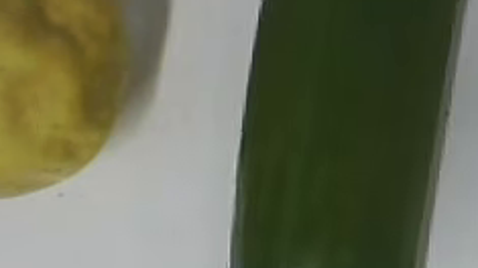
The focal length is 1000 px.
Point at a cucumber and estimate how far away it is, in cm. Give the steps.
Position in the image: (350, 78)
Opposite edges: (250, 86), (445, 115)
Size in pixels = √((445 − 250)² + (115 − 86)²) = 197 px
Physical size ≈ 4.7 cm
Distance from the camera = focal length × physical size ÷ size in pixels = 1000 × 4.7 ÷ 197 = 23.9 cm
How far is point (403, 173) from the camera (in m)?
0.229
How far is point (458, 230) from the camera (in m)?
0.259
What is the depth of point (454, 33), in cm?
24.1
